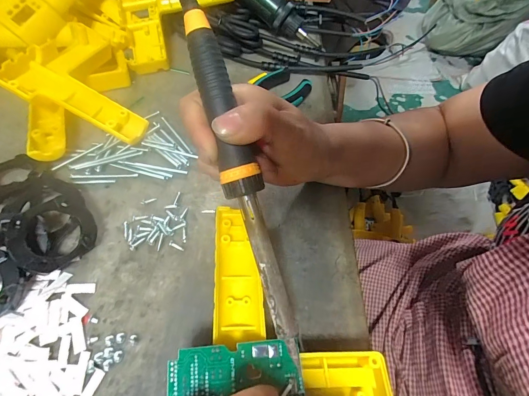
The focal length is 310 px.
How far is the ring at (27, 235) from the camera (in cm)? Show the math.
Edge pixels: (11, 256), (92, 215)
True size ≈ 7.0 cm
Apparent size = √((92 − 11)² + (256 − 215)²) = 91 px
Distance = focal length × true size / apparent size = 310 × 7.0 / 91 = 23.8 cm
